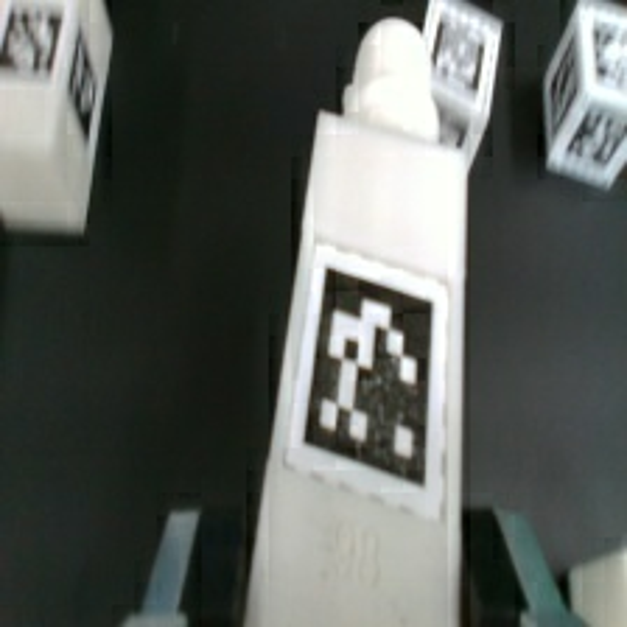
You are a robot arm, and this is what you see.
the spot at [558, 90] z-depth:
20 centimetres
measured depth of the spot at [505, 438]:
17 centimetres
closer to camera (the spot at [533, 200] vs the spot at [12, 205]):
the spot at [12, 205]
